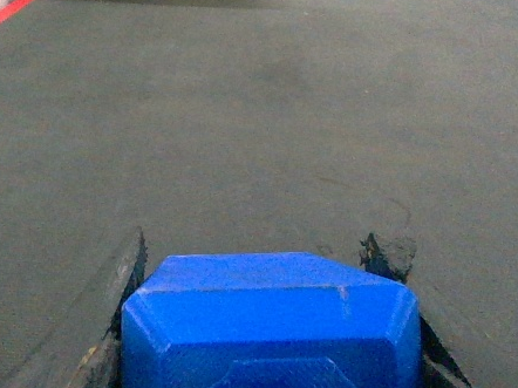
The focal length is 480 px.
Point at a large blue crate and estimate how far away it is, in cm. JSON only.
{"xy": [250, 332], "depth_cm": 6.4}
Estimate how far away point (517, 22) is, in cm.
106.7
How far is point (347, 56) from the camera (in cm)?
83.3
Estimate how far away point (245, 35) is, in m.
0.910
